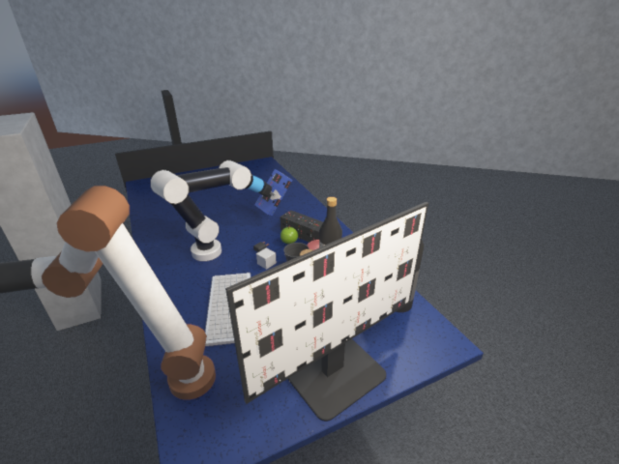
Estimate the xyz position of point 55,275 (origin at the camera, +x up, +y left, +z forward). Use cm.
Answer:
(-9.1, 53.7, 77.4)

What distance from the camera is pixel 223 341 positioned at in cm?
104.0

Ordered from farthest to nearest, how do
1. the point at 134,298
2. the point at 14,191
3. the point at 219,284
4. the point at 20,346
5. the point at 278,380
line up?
1. the point at 20,346
2. the point at 14,191
3. the point at 219,284
4. the point at 278,380
5. the point at 134,298

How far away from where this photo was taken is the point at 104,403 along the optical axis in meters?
1.66

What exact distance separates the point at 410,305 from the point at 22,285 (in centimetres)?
100.4

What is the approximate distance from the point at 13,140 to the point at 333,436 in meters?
1.82

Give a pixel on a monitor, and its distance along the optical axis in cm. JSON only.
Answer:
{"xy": [325, 314], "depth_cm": 79.4}

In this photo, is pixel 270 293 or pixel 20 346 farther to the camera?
pixel 20 346

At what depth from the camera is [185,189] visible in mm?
1199

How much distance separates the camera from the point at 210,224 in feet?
4.35

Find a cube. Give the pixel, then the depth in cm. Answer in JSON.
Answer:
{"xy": [266, 258], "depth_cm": 131.3}

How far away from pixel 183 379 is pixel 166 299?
0.713ft

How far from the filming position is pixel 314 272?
2.327 feet

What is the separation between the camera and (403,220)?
818 mm

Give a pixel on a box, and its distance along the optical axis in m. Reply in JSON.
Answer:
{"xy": [280, 187], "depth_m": 1.524}

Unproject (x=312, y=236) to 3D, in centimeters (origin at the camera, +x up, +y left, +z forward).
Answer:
(-1.7, -1.3, 145.4)

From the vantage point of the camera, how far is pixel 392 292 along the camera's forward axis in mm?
929

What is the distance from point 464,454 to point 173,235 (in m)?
1.48

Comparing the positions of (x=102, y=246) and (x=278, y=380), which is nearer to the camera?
(x=102, y=246)

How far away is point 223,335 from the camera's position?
3.449ft
